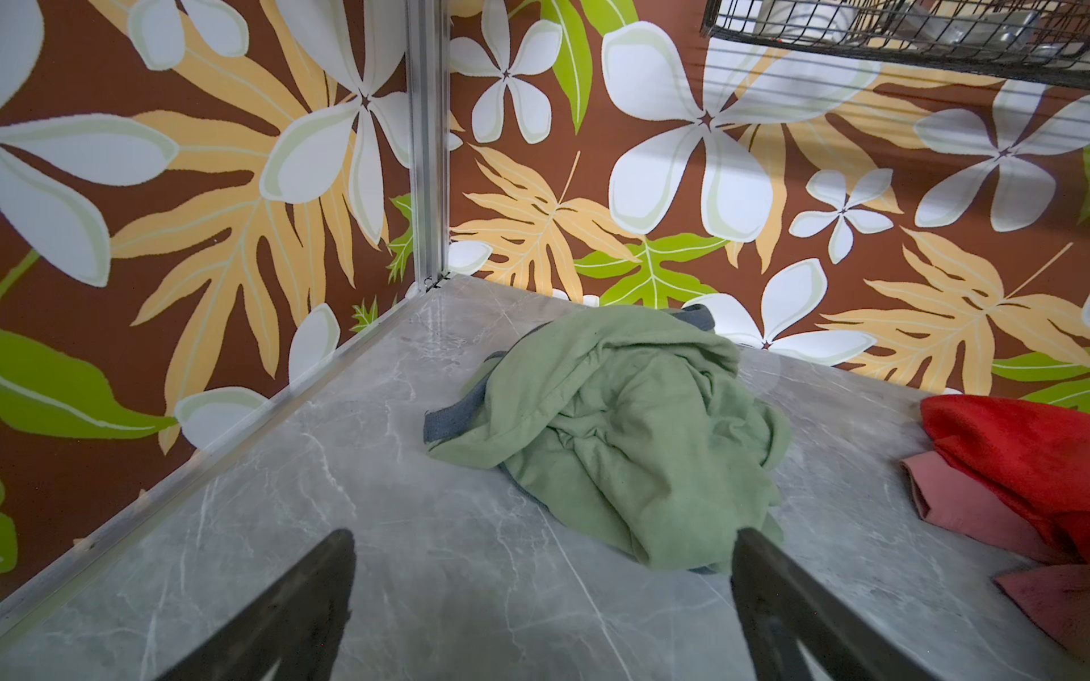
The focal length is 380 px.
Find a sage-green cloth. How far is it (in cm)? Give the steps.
Position in the image: (622, 421)
Edge pixels: (502, 359), (779, 499)
Size in the image = √((779 − 502)² + (499 − 359)²) = 310 px
Actual size ≈ 18.5 cm
Depth = focal length × actual size / size in the image = 380 × 18.5 / 310 = 22.7 cm
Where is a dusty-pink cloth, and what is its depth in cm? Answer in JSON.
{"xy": [959, 504], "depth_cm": 28.9}
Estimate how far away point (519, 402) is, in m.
0.242
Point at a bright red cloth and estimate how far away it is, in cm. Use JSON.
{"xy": [982, 441], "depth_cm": 31.4}
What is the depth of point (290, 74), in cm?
30.3
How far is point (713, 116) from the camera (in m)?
0.413
